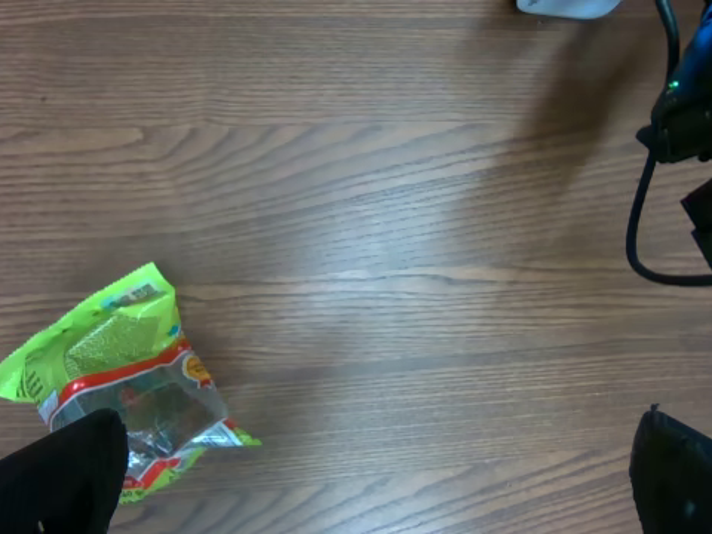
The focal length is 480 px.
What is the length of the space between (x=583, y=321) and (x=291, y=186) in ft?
0.890

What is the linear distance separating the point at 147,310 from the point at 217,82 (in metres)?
0.186

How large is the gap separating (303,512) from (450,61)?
0.385 metres

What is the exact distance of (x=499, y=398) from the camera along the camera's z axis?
0.395 metres

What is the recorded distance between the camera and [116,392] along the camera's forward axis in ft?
1.005

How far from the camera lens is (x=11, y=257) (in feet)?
1.175

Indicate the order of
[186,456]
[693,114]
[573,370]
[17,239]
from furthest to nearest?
1. [573,370]
2. [17,239]
3. [186,456]
4. [693,114]

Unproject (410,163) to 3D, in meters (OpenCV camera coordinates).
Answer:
(0.045, -0.085, 0.396)

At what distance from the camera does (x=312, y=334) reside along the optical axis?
38.0 centimetres

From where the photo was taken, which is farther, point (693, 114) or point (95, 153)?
point (95, 153)

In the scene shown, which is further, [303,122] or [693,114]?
[303,122]

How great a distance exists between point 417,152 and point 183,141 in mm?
185

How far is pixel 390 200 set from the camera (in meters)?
0.392

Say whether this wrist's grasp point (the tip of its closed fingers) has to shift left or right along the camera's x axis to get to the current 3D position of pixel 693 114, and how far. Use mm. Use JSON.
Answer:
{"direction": "right", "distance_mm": 164}

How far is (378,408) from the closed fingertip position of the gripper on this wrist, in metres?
0.299

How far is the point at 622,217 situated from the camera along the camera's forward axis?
0.415 m

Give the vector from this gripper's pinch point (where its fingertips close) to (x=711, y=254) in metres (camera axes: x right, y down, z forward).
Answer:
(0.184, -0.041, 0.149)

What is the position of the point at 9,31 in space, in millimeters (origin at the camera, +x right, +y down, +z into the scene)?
(-258, -175, 366)

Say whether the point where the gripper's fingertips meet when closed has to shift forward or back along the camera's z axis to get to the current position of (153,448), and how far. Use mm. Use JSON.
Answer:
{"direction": "forward", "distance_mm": 200}

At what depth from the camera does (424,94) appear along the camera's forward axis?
1.312ft

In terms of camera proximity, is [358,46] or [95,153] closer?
[95,153]

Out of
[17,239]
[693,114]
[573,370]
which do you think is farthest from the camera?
[573,370]

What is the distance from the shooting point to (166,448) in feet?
0.970

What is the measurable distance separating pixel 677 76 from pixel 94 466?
28.8 cm

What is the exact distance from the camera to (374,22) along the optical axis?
0.398m

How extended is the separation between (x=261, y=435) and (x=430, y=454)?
0.445ft

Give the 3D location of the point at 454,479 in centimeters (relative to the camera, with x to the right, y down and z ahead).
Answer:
(8.0, 17.3, 38.8)
